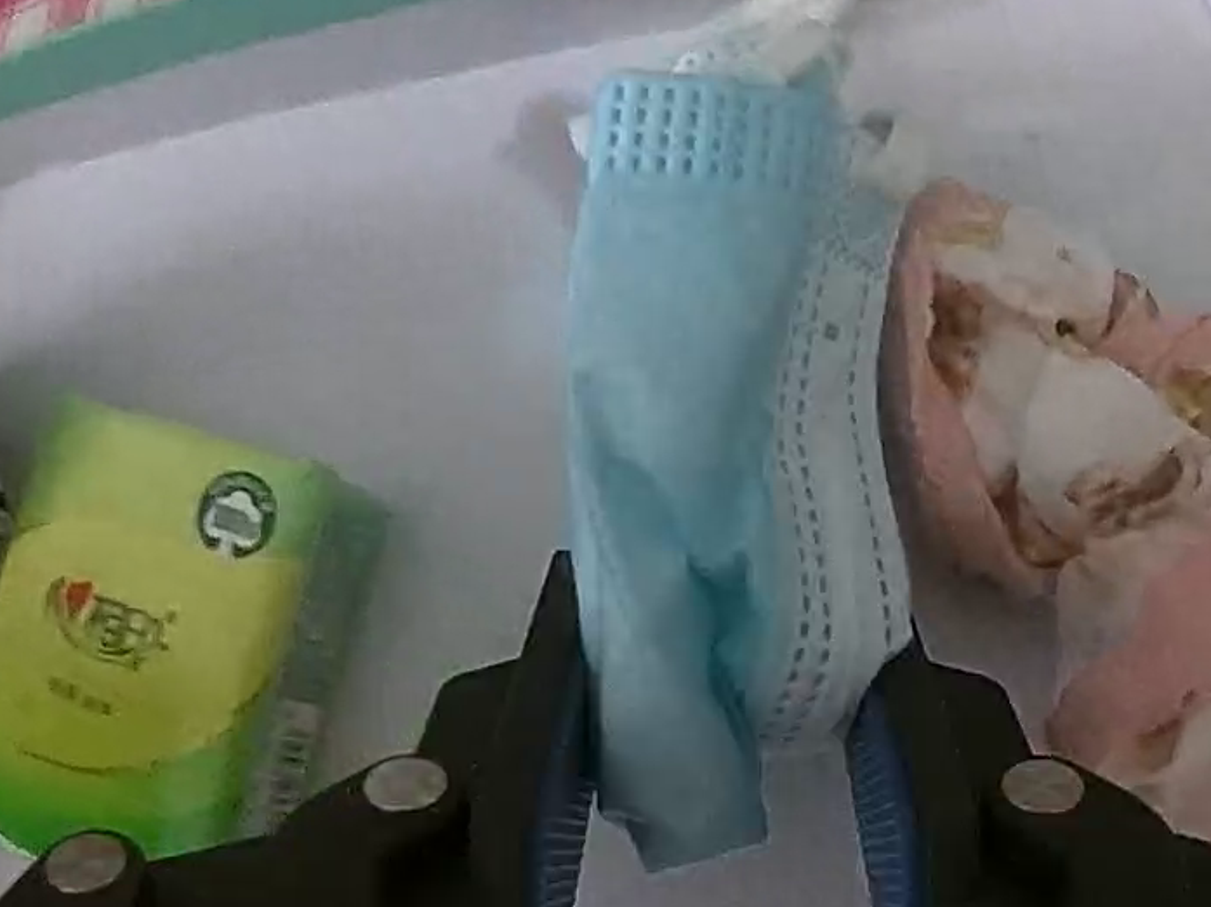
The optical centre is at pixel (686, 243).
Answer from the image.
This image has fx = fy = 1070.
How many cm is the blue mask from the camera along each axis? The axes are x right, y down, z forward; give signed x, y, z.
0.3, 2.7, 10.0
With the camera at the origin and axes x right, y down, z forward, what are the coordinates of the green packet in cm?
-6.4, 3.4, 11.5
